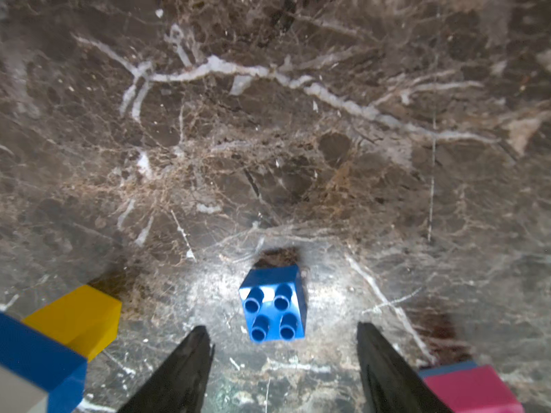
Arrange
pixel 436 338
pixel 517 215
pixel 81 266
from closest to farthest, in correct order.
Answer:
pixel 517 215 < pixel 436 338 < pixel 81 266

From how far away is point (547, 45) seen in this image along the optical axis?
95 millimetres

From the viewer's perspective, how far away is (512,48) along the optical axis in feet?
0.32

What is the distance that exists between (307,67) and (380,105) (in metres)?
0.04

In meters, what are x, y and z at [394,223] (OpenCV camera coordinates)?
(0.064, 0.008, 0.122)

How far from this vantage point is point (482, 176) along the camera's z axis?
0.11 metres

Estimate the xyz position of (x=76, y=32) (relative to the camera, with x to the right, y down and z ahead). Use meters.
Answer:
(-0.114, -0.093, 0.136)

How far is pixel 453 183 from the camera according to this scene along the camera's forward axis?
11.3cm

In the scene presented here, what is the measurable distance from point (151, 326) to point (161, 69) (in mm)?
160

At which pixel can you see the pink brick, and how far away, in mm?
(469, 388), 104 mm

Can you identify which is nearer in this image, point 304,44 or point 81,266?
point 304,44

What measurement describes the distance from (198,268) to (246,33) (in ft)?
0.42

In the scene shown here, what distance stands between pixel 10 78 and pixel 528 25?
280mm

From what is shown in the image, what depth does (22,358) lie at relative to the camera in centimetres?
12.4

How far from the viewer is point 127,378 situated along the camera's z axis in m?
0.19

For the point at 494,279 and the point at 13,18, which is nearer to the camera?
the point at 494,279

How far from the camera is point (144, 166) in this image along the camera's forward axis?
14.5cm

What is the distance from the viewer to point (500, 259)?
0.12 m

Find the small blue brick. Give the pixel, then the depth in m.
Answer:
(274,304), 0.120 m
